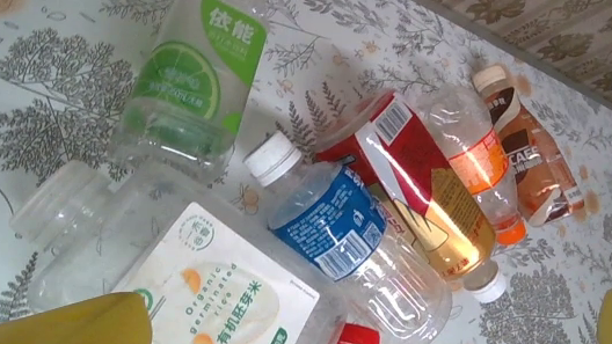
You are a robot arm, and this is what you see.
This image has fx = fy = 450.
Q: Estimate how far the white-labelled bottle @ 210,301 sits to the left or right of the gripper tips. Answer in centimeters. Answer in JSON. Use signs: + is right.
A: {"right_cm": -8}
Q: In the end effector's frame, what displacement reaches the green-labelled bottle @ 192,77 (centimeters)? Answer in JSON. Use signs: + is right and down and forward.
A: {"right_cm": -9, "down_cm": 0, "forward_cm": 16}
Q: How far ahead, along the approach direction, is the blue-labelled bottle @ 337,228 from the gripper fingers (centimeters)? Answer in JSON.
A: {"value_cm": 14}
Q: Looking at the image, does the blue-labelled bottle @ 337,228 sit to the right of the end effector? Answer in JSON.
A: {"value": false}
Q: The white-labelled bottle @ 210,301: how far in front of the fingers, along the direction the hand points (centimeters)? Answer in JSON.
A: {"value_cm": 9}
